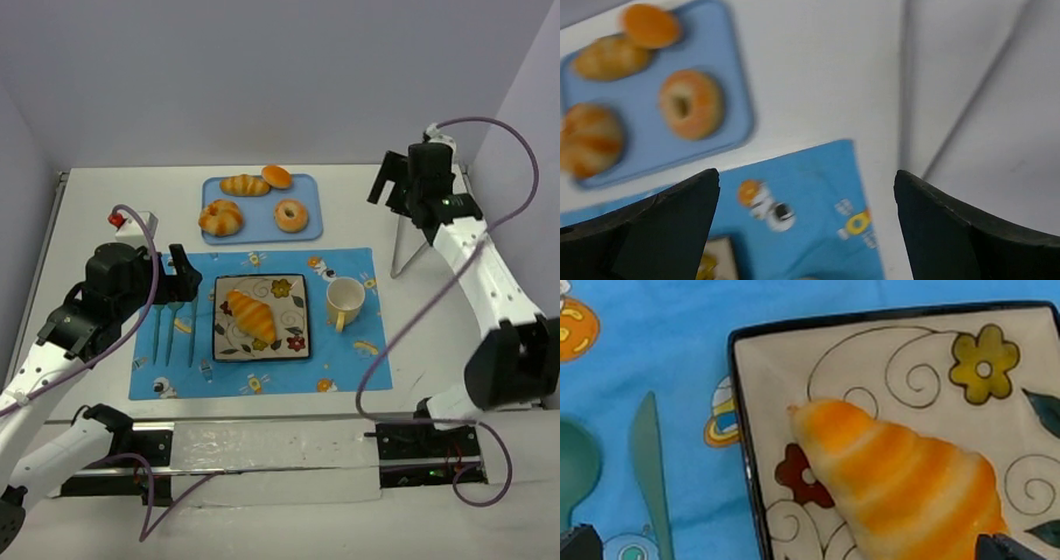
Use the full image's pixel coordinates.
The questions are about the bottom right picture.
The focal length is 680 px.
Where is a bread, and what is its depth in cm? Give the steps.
Pixel: (905, 497)
Endpoints: (864, 559), (914, 430)
Apparent span = √((914 - 864)² + (559 - 430)²) = 138 px
Physical span ≈ 7.0 cm
Depth = focal length × physical span / apparent span = 680 × 7.0 / 138 = 34.5 cm
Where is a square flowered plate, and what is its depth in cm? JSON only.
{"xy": [780, 372], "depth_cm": 35.8}
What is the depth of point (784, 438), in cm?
35.4
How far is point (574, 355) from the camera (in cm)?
34.2
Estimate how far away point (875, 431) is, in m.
0.336
